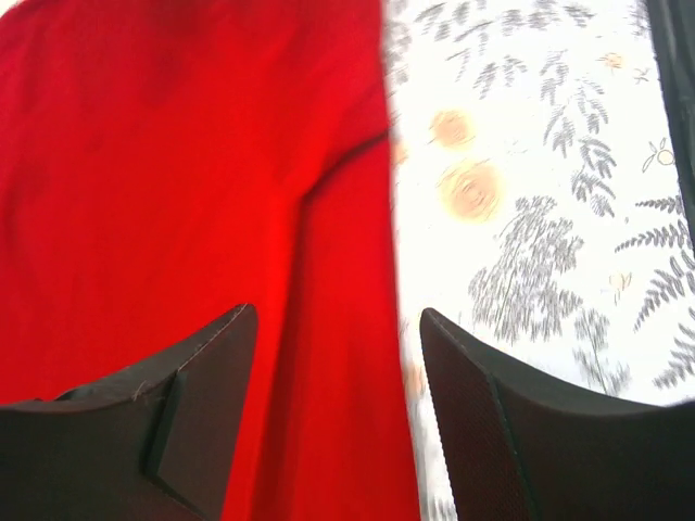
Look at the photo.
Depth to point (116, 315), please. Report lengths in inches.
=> 11.3 in
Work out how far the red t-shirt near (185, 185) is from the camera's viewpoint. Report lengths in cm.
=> 29.1 cm
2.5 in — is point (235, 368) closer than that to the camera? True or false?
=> False
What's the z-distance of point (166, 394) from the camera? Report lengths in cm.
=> 7.6 cm
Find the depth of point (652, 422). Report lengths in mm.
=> 41 mm
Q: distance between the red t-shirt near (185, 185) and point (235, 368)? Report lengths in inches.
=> 8.0 in
